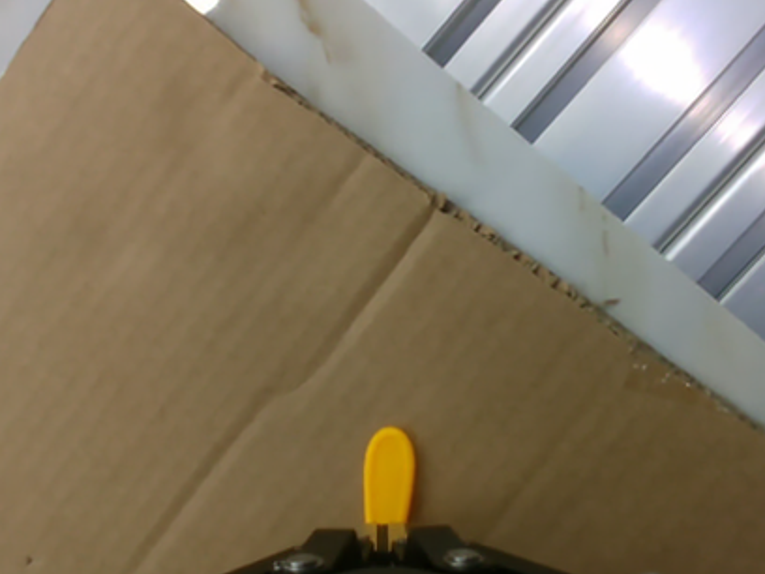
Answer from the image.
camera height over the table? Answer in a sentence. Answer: The lens's height over the table is 0.290 m.
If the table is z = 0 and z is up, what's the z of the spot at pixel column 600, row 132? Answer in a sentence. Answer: The spot at pixel column 600, row 132 is 0.000 m above the table.
